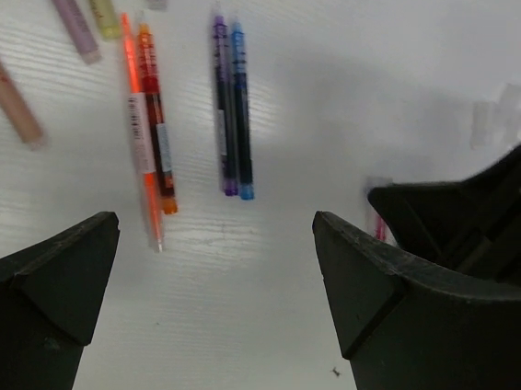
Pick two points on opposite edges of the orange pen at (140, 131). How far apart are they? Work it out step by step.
Physical span ≈ 14.6 cm
Edges: (123, 14), (158, 250)
Span in the image = √((158 - 123)² + (250 - 14)²) = 239 px
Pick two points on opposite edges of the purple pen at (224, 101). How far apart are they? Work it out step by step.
Physical span ≈ 11.6 cm
Edges: (220, 14), (230, 195)
Span in the image = √((230 - 220)² + (195 - 14)²) = 181 px
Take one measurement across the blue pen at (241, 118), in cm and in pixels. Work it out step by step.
Physical span ≈ 11.7 cm
Edges: (236, 20), (246, 199)
Span in the image = √((246 - 236)² + (199 - 20)²) = 179 px
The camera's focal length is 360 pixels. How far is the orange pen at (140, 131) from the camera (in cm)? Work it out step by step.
Distance = focal length × physical span / span in the image = 360 × 14.6 / 239 = 22.0 cm
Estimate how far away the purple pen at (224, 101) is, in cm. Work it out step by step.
Distance = focal length × physical span / span in the image = 360 × 11.6 / 181 = 23.1 cm
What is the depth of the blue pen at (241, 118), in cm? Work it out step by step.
Distance = focal length × physical span / span in the image = 360 × 11.7 / 179 = 23.5 cm
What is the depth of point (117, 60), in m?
0.209
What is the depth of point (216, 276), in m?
0.258
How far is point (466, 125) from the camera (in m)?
0.318
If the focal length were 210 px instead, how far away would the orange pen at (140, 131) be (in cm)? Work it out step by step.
Distance = focal length × physical span / span in the image = 210 × 14.6 / 239 = 12.8 cm
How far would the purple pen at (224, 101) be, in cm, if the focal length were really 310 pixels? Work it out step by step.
Distance = focal length × physical span / span in the image = 310 × 11.6 / 181 = 19.9 cm
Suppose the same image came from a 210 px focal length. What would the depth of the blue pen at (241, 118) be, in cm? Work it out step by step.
Distance = focal length × physical span / span in the image = 210 × 11.7 / 179 = 13.7 cm
